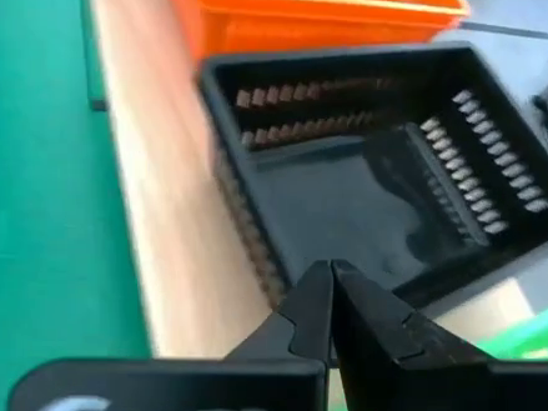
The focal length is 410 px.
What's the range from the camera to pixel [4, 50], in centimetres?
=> 35.3 centimetres.
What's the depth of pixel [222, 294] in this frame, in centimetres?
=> 16.1 centimetres.
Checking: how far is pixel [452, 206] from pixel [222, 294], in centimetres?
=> 13.7 centimetres.
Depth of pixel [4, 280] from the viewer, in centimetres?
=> 27.1 centimetres.
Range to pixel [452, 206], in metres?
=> 0.221 metres.
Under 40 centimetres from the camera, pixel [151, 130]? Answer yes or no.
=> Yes.
